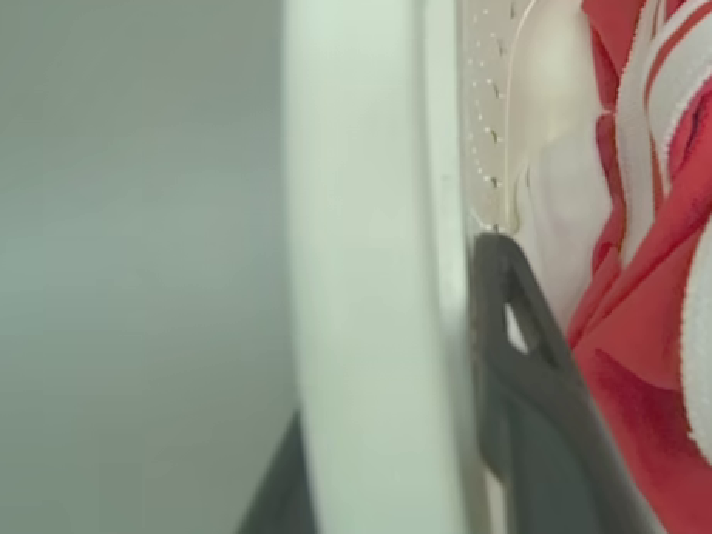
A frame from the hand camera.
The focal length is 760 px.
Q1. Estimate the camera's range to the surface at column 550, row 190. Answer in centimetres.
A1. approx. 16.9 centimetres

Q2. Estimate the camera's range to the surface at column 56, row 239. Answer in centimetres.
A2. approx. 31.4 centimetres

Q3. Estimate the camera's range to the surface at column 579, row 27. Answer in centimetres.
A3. approx. 17.7 centimetres

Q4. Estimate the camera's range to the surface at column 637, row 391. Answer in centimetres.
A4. approx. 14.2 centimetres

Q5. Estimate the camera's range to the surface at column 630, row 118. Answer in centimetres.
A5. approx. 14.5 centimetres

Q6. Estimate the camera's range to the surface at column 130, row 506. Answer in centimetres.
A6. approx. 30.3 centimetres

